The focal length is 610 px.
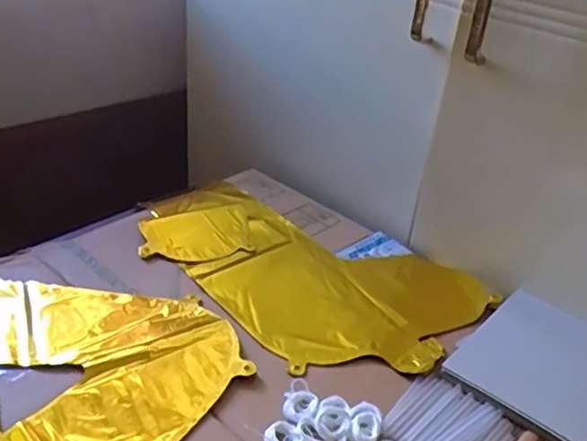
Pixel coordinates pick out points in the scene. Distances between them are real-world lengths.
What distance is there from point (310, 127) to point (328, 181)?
5.16 inches

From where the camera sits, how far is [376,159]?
120.7cm

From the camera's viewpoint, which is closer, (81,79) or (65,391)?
(65,391)

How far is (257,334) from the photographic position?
559 millimetres

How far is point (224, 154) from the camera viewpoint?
1167 mm

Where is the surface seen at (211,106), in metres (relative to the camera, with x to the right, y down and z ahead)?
(-0.147, -0.204, 1.102)

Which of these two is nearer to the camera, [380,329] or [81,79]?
[380,329]

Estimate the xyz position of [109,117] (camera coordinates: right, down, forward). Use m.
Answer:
(-0.320, -0.179, 1.067)

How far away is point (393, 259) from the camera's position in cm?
69.7

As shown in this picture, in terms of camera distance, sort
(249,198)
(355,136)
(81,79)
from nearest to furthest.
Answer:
(249,198)
(355,136)
(81,79)

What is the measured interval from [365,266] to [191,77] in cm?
52.9

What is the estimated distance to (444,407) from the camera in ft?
1.660

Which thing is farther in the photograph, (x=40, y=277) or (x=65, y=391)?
(x=40, y=277)

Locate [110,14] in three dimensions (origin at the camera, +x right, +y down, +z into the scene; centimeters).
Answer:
(-35.5, -39.9, 119.7)

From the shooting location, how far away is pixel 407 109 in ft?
3.815

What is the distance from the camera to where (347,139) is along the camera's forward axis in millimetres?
1189

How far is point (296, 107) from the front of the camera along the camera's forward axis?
113.5 centimetres

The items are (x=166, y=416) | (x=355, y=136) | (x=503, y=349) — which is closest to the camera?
(x=166, y=416)

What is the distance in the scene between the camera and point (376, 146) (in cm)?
120.6

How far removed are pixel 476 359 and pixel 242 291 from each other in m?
0.270

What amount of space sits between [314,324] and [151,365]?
15.5 cm

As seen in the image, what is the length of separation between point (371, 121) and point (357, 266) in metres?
0.553

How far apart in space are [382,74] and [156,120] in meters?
0.419
